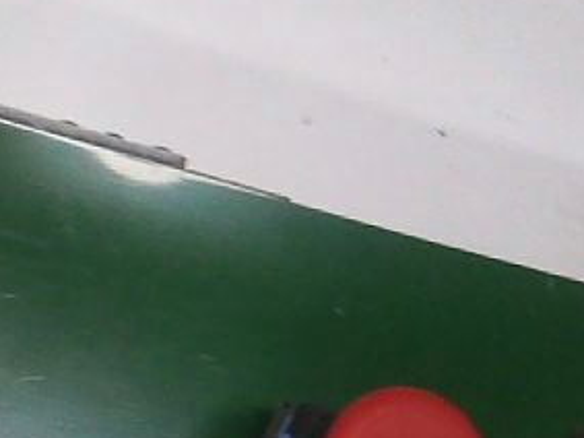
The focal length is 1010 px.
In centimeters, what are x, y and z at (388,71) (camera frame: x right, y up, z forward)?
(3.7, 5.7, 40.1)

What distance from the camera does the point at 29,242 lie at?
0.884 feet

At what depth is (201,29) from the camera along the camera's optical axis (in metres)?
0.381

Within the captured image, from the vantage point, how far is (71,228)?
0.274 m

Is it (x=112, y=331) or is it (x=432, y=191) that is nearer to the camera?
(x=112, y=331)

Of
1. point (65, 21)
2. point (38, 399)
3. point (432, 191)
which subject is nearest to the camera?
point (38, 399)

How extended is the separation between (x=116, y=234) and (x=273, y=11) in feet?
0.485

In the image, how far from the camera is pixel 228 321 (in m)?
0.281

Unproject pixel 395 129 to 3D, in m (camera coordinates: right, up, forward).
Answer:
(0.039, 0.034, 0.394)

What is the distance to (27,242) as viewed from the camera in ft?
0.883

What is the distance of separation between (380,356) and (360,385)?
11mm

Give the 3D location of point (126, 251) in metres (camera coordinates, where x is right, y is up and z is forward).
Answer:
(-0.046, -0.009, 0.277)

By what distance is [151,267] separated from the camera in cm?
27.8

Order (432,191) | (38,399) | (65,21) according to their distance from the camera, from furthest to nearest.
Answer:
(432,191)
(65,21)
(38,399)

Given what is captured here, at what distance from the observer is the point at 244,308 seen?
0.284m

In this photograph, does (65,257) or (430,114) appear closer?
(65,257)

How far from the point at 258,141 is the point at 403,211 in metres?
0.060

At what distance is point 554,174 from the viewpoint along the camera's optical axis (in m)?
0.410

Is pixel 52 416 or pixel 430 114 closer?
pixel 52 416

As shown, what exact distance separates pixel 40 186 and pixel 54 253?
19mm

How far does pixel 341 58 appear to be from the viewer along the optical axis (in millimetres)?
396

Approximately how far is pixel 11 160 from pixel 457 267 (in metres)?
0.134
